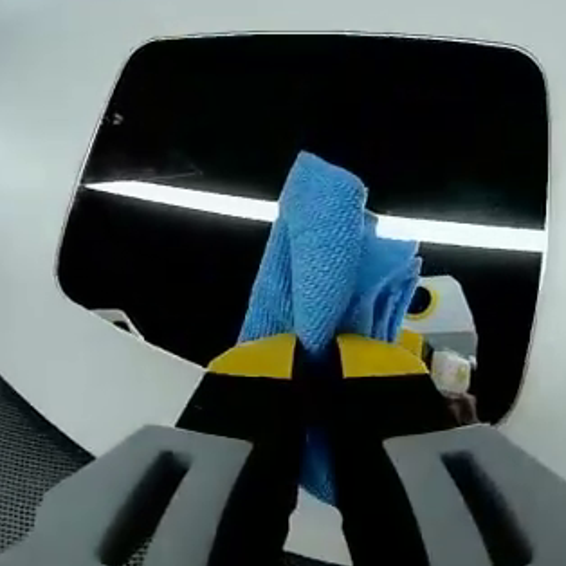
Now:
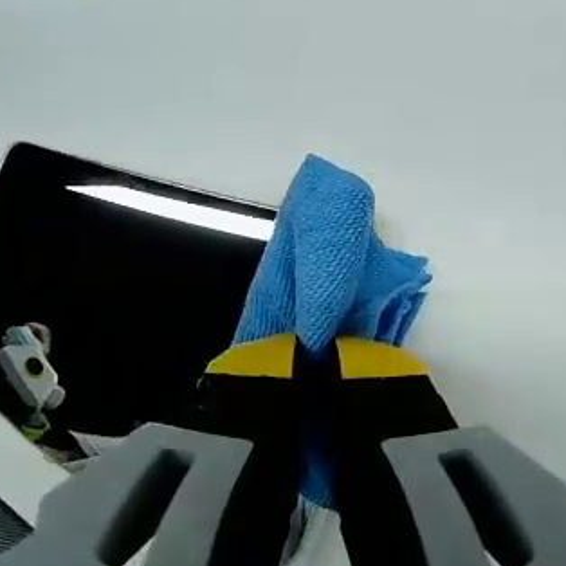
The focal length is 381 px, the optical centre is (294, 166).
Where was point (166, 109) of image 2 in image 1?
out of view
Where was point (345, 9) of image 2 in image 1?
out of view
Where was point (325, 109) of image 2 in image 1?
out of view
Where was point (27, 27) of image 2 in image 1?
out of view
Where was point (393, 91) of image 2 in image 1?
out of view
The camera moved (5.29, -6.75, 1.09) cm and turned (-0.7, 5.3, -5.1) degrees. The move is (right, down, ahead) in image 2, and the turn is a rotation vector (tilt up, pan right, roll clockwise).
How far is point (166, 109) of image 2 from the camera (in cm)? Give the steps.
Same point in image 1: out of view, so can't triangulate
Depth ≈ 18.7 cm
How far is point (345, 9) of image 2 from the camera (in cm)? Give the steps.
Same point in image 1: out of view, so can't triangulate
Depth ≈ 19.3 cm
